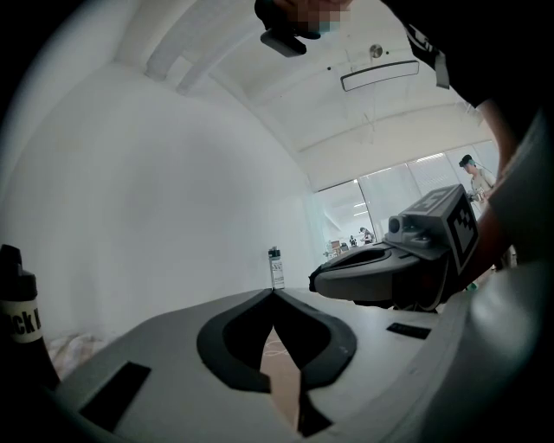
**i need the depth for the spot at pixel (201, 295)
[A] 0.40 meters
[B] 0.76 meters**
A

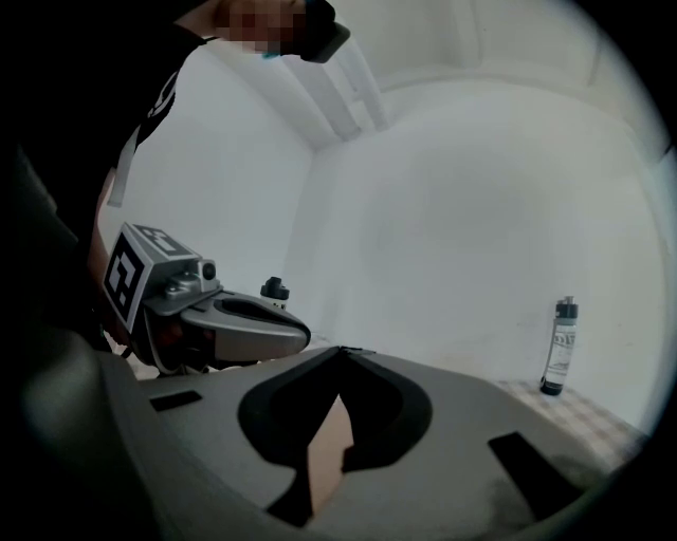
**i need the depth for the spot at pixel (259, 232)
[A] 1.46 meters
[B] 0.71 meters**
B

